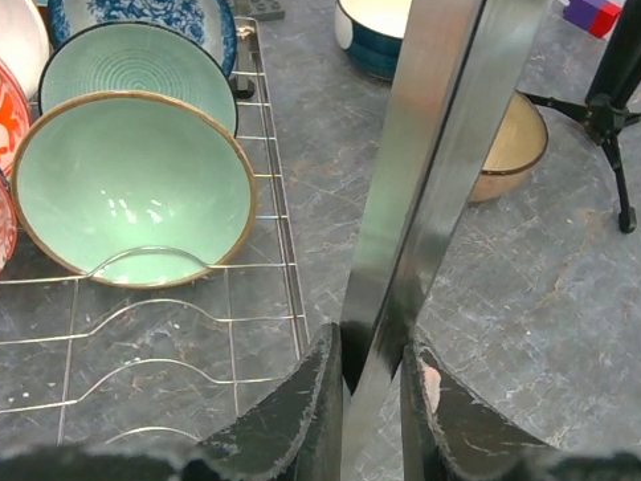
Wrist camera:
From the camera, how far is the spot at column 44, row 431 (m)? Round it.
around 0.32 m
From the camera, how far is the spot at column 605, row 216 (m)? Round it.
around 0.49 m
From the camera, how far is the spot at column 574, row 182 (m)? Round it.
around 0.52 m
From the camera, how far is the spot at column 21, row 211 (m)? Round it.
around 0.31 m
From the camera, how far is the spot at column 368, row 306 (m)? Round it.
around 0.12 m
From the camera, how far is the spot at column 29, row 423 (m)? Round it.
around 0.33 m
